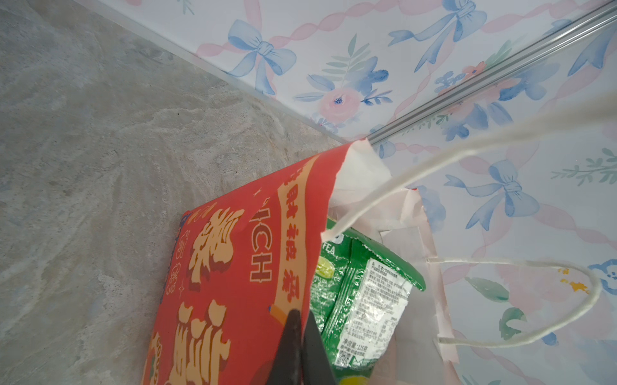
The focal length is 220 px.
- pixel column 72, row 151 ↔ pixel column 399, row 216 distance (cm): 36.4
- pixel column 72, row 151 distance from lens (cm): 24.0
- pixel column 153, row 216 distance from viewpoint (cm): 28.0
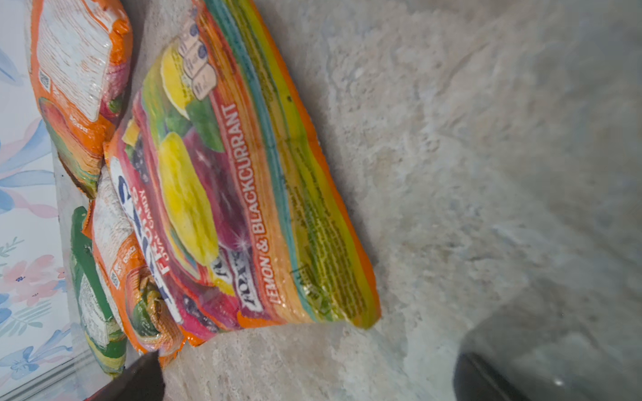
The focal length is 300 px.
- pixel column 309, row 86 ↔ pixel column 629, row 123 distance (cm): 8.6
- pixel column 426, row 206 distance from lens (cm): 9.5
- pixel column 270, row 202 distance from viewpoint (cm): 10.2
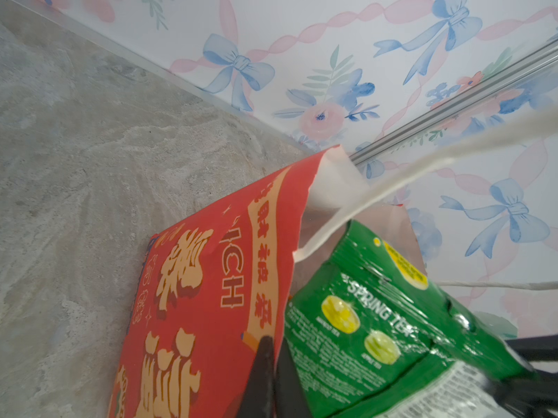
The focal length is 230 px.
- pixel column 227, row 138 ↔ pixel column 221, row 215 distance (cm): 35.7
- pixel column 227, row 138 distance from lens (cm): 46.8
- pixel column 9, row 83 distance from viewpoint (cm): 25.5
